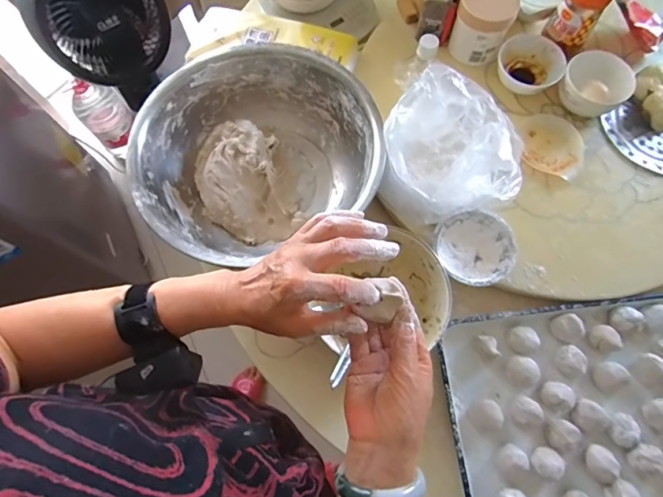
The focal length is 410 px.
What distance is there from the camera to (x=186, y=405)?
0.384 m

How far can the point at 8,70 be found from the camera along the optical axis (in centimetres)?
148.4

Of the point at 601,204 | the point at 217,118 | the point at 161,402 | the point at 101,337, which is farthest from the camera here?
the point at 217,118

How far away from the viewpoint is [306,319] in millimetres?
337

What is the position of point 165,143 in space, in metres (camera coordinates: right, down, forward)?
(-0.276, -0.174, 0.679)

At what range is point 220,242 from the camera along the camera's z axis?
704mm

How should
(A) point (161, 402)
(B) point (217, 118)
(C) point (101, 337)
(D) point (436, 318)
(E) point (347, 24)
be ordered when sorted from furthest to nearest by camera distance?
(E) point (347, 24)
(B) point (217, 118)
(D) point (436, 318)
(A) point (161, 402)
(C) point (101, 337)

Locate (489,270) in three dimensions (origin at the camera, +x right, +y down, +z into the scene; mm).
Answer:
(240, 34, 623)

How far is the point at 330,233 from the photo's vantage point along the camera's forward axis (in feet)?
1.103

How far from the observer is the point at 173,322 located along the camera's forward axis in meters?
0.360

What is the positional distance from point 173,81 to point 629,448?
87.0 cm

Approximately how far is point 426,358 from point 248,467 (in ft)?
0.650

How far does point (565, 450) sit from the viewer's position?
0.570m

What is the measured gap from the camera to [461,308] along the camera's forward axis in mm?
657

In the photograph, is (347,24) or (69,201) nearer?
(347,24)

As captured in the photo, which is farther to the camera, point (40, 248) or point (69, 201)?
point (69, 201)

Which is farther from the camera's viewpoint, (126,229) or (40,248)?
(126,229)

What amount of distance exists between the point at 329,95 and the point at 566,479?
0.692 meters

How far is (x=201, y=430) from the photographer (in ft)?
1.097

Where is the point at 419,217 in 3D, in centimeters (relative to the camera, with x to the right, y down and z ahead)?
(13.3, -4.7, 61.8)

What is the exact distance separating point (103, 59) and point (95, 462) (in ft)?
2.875

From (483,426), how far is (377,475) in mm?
333

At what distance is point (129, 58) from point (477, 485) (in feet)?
3.413
